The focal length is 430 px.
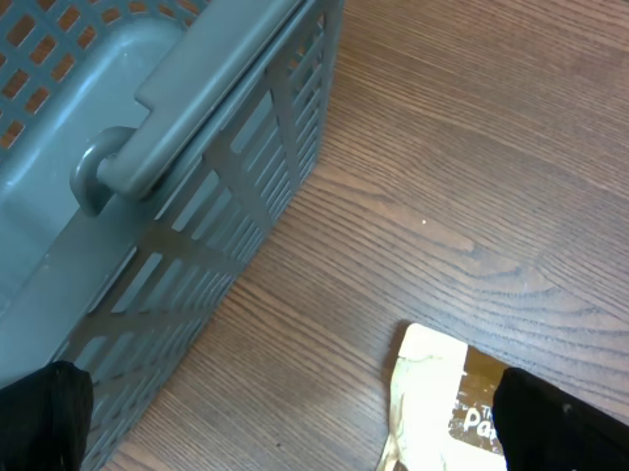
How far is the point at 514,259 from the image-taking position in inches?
13.82

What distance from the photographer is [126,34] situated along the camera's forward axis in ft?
1.251

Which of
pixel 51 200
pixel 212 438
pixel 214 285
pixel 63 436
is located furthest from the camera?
pixel 51 200

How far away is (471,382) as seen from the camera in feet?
0.981

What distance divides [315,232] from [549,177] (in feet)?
0.652

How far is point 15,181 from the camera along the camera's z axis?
36.9 cm

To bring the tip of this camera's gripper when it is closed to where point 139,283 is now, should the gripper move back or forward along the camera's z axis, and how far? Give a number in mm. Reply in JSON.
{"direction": "forward", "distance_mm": 57}

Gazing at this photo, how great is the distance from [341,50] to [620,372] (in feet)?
1.145

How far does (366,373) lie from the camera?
34.1 centimetres

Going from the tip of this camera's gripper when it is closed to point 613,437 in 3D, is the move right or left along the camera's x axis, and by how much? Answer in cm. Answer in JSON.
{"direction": "right", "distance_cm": 5.3}

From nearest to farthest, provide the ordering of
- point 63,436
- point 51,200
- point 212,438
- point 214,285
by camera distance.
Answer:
point 63,436 → point 214,285 → point 212,438 → point 51,200

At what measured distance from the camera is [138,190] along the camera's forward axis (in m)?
0.085

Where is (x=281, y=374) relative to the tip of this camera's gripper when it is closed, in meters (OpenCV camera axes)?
(-0.020, 0.079, 0.250)

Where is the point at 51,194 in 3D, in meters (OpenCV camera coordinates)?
(-0.237, -0.037, 0.368)

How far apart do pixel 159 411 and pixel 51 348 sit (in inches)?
11.54

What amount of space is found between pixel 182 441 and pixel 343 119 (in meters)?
0.307

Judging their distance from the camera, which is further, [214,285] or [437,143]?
[437,143]

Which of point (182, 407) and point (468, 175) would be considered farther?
point (468, 175)

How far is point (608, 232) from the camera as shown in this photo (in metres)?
0.351

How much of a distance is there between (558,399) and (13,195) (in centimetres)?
43.5

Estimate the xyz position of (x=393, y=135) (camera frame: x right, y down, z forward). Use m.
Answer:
(0.069, -0.088, 0.379)

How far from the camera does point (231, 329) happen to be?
354 mm

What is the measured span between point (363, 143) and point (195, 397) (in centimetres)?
25.9

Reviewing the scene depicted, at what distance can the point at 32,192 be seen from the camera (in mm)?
368

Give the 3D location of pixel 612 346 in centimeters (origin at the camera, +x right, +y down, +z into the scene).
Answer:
(22.5, 8.4, 33.4)

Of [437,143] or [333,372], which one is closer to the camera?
[333,372]

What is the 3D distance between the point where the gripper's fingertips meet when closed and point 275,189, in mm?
186
